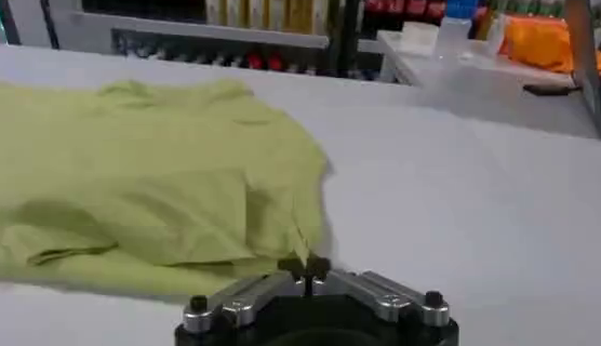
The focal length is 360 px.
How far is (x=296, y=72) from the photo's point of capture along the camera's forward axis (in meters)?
1.36

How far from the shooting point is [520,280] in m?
0.26

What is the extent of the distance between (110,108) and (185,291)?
0.29 meters

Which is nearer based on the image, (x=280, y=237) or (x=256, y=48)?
(x=280, y=237)

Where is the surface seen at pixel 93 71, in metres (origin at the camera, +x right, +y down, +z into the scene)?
(-0.294, -0.143, 0.507)

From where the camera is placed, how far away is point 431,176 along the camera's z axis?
37.3cm

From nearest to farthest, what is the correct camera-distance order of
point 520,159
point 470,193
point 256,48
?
point 470,193 → point 520,159 → point 256,48

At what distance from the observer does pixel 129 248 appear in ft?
0.74

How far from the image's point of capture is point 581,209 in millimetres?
354

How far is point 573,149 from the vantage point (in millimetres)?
482

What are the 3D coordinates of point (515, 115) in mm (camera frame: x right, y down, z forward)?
(342, -92, 576)

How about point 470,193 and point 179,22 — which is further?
point 179,22

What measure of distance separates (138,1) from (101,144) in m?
1.19

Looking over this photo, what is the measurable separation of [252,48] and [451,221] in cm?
129.9

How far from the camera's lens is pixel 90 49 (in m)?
1.36

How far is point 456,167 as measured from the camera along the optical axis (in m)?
0.40

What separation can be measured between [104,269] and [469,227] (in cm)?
28.0
